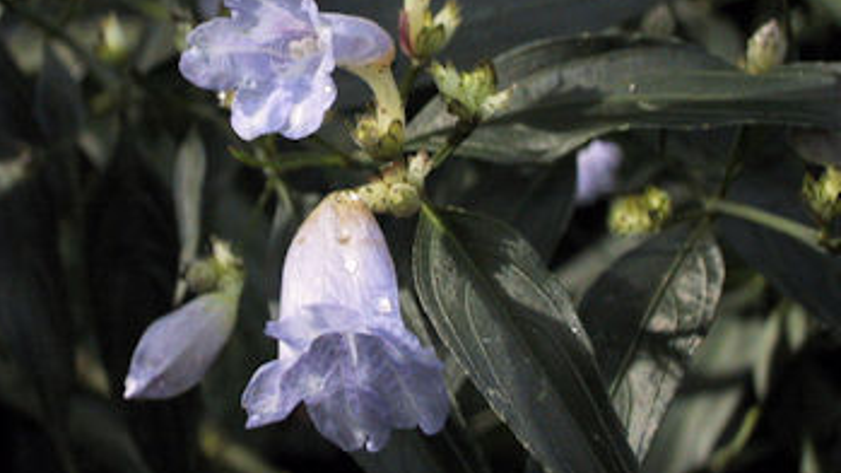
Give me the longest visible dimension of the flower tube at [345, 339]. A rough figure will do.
3 centimetres

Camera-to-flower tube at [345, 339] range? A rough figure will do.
25 centimetres

